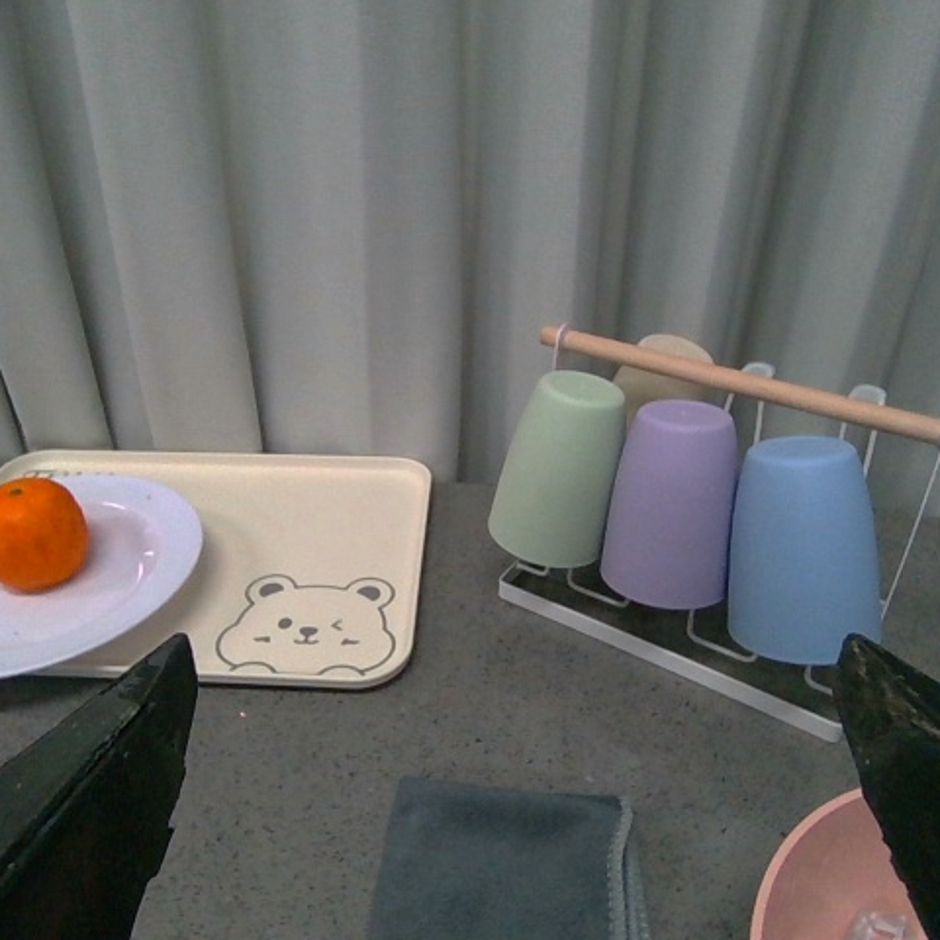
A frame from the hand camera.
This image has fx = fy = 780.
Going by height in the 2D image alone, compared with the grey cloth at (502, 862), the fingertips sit higher.
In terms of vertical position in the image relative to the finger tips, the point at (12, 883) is further down.
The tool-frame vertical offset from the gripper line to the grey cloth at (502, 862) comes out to 27 cm down.
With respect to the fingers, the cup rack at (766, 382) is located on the right.
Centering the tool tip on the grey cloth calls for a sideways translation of 2 cm right.
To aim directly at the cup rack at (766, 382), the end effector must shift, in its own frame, down.
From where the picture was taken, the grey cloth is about 36 cm away.
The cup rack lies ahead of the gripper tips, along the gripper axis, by 34 cm.
